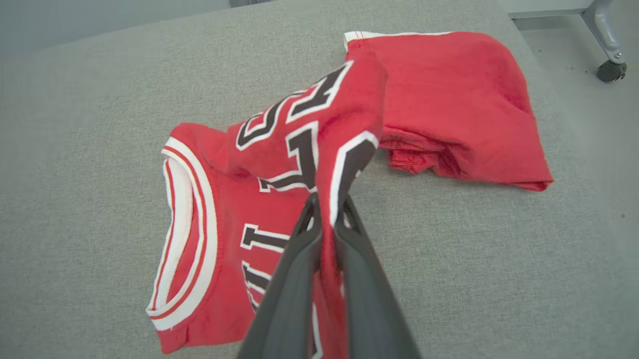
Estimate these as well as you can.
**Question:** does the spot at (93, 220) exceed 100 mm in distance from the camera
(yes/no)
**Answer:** Yes.

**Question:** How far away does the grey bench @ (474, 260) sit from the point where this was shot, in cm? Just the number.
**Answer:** 20.1

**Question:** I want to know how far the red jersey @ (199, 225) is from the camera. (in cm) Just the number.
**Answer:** 21.9

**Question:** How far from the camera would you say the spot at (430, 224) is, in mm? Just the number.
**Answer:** 211

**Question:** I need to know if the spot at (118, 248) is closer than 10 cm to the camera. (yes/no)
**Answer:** No.

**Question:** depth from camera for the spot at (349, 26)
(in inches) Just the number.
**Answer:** 11.9

